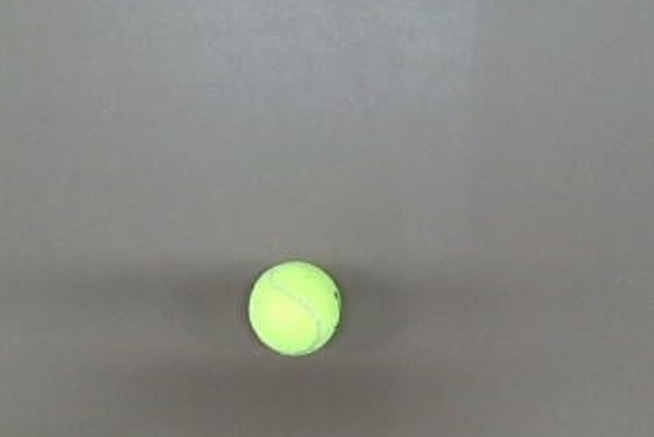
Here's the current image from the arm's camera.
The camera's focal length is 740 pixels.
Input: How far should the jaws open to grab the small fuzzy yellow-green tennis ball?
A. 6.1 centimetres B. 13.0 centimetres C. 2.8 centimetres
Output: A. 6.1 centimetres
Input: I'd like the distance from the camera to the small fuzzy yellow-green tennis ball.
A. 100.7 centimetres B. 47.5 centimetres
Output: B. 47.5 centimetres
